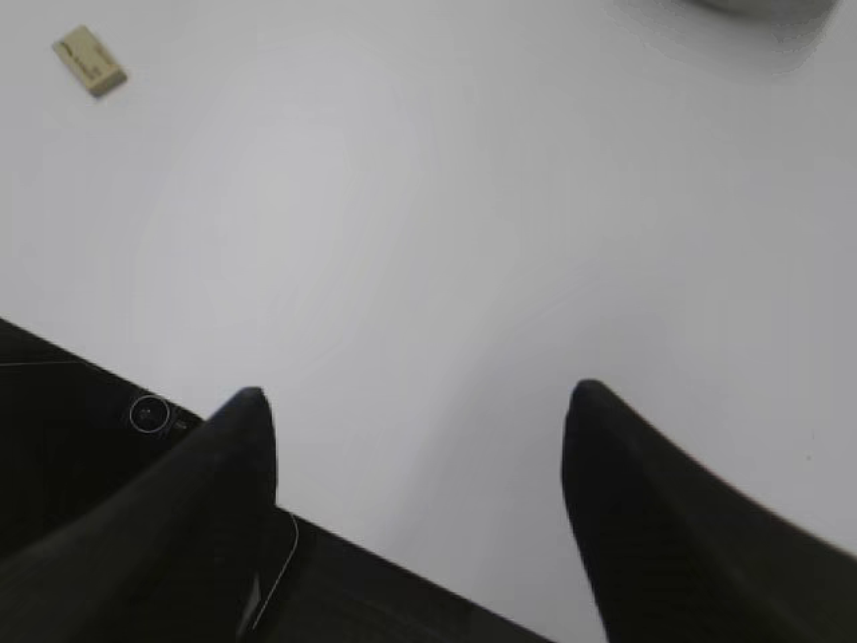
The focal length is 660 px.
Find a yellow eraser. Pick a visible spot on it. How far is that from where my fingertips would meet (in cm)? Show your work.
Where the fingertips would meet: pixel (424, 434), depth ≈ 12.1 cm
Yellow eraser: pixel (82, 52), depth ≈ 34.9 cm
Forward = object depth − fingertip depth = 34.9 − 12.1 = 22.8 cm
Right of the fingertips ≈ -18.3 cm
Down from the fingertips ≈ -15.4 cm
Straight-line distance = √(forward² + right² + down²) = √(22.8² + (-18.3)² + (-15.4)²) = 33.0 cm
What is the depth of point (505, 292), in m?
0.373
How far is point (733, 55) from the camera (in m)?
0.402
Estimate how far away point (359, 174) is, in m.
0.371
